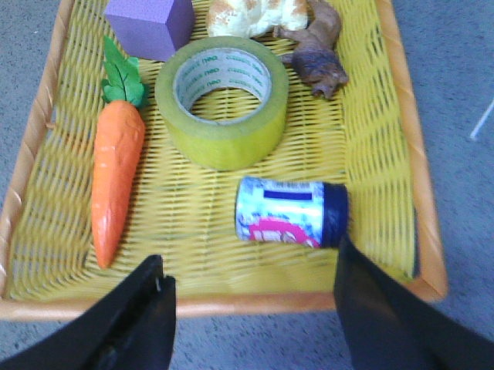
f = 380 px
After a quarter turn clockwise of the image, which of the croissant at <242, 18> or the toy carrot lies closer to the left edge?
the toy carrot
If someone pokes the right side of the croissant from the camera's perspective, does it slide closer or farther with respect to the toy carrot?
closer
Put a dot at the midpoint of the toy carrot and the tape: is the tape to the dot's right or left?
right
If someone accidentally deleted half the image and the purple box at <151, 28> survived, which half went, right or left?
right
